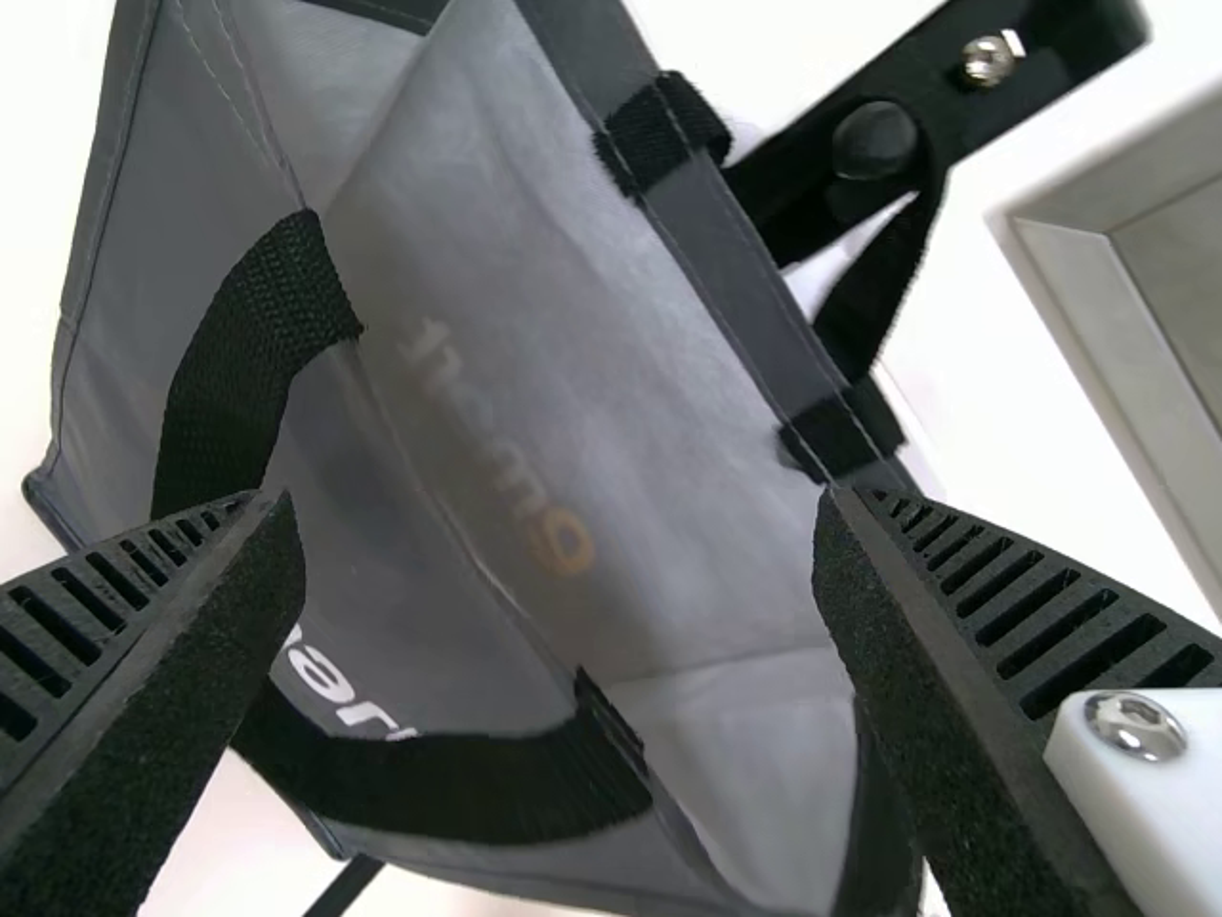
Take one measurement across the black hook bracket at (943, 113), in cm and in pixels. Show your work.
Physical size ≈ 3.7 cm
Endpoints: (898, 40), (969, 154)
Size in the image = √((969 − 898)² + (154 − 40)²) = 134 px
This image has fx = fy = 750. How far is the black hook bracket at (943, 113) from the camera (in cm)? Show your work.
Distance from the camera = focal length × physical size / size in the image = 750 × 3.7 / 134 = 20.7 cm
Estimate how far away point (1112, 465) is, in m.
0.389
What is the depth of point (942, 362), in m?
0.409
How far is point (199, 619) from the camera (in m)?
0.085
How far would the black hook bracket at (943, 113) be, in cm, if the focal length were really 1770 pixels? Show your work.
Distance from the camera = focal length × physical size / size in the image = 1770 × 3.7 / 134 = 48.9 cm
